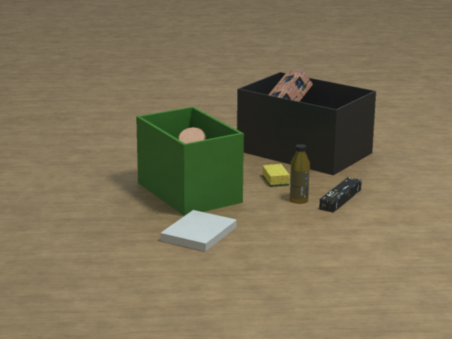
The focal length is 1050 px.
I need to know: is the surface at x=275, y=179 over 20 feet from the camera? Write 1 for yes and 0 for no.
0

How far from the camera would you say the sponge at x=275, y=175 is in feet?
10.7

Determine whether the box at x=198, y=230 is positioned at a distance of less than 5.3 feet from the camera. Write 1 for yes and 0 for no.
0

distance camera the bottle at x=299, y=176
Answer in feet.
10.2

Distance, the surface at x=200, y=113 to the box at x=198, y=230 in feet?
1.6

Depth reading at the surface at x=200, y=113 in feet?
10.7

